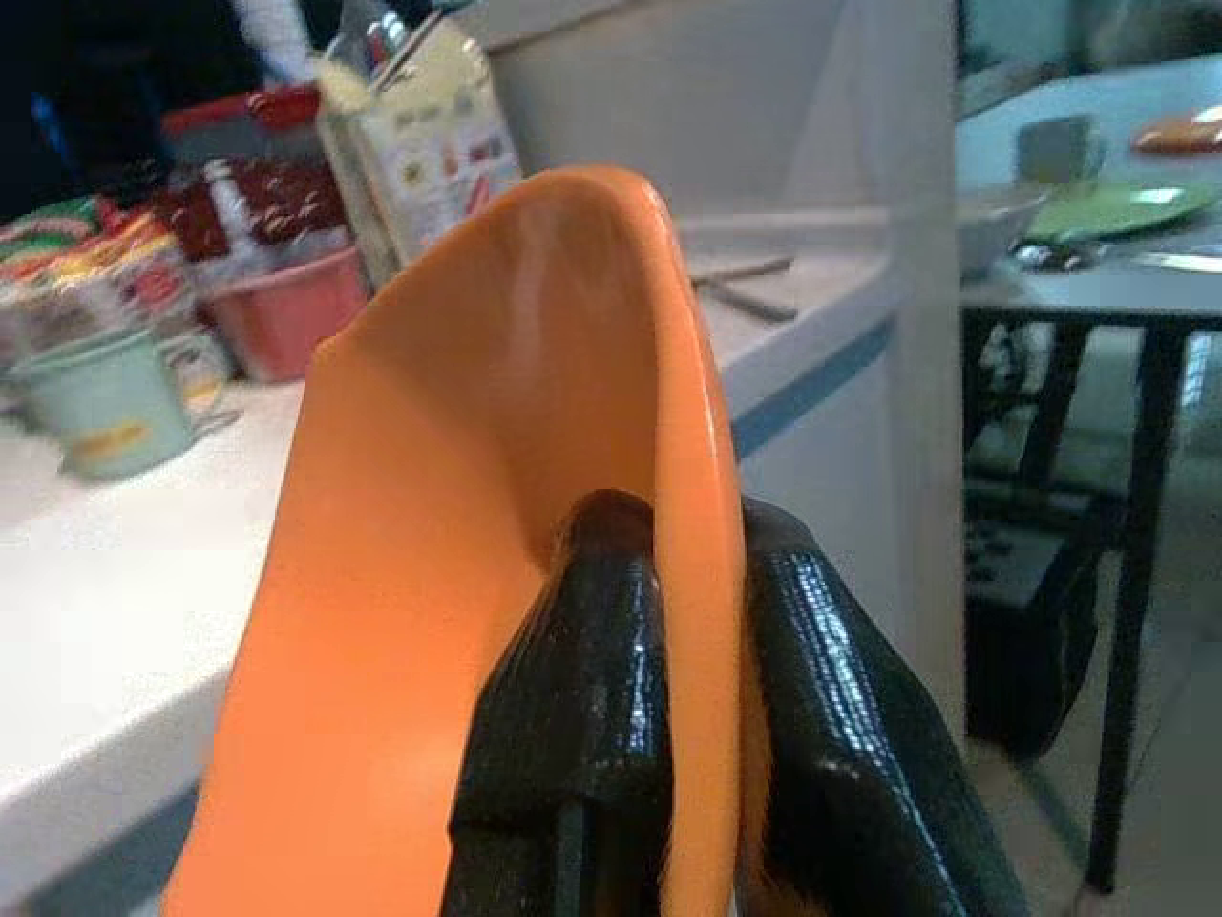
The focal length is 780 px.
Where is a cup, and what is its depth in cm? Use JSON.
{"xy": [104, 392], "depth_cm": 45.9}
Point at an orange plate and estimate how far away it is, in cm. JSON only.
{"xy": [426, 400], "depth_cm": 18.5}
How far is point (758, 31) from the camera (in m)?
0.506
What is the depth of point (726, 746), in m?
0.062
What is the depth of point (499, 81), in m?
0.704
